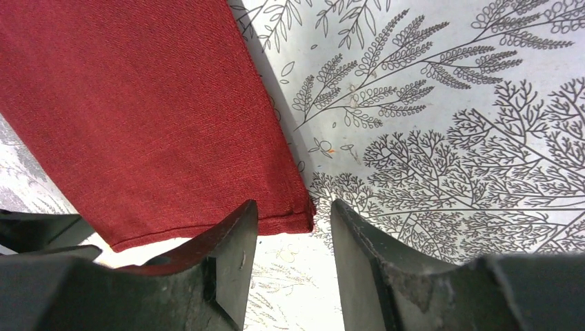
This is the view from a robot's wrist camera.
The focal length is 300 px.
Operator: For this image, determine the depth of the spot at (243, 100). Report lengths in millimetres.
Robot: about 147 mm
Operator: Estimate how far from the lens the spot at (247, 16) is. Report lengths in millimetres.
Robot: about 130 mm
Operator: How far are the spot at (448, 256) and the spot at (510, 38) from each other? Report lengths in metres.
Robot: about 0.097 m
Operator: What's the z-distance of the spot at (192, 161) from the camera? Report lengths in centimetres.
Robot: about 19.4 cm
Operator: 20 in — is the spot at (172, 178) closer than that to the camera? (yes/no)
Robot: yes
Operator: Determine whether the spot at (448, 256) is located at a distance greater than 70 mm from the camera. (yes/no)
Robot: yes
